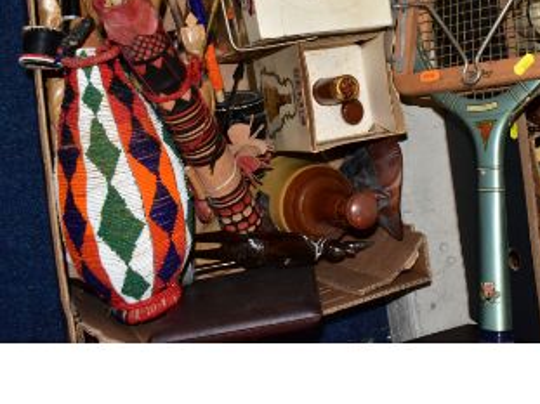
Operator: From the camera's point of view, which is nearer: the beaded bag at pixel column 118, row 189 or pixel column 247, row 77?
Robot: beaded bag at pixel column 118, row 189
Operator: Tell me the distance from the viewpoint to the tennis racket at pixel column 490, row 28. [m]
Robot: 1.46
Operator: does the brown leather item at pixel column 231, row 307 sit further than 3 m away from the lens
Robot: nope
Operator: Tell me how far into the scene pixel column 247, row 311 sits, measured from the camera. [m]
Robot: 1.41
Operator: Could you estimate how far pixel column 487, row 163 is from the camera? [m]
Robot: 1.49
Operator: How far is pixel column 412, row 274 from where the picture was taken? [m]
Robot: 1.55
